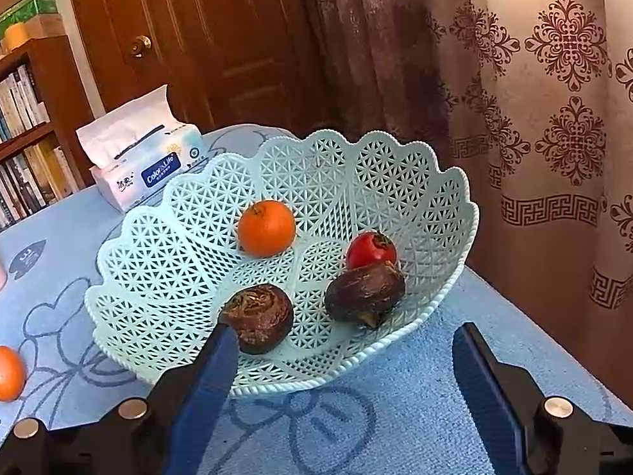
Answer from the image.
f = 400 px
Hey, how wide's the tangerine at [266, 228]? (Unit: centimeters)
3.9 cm
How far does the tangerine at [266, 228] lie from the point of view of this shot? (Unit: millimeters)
248 mm
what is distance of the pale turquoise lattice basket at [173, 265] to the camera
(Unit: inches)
9.8 in
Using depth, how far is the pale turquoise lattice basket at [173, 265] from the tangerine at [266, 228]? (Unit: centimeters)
7.0 cm
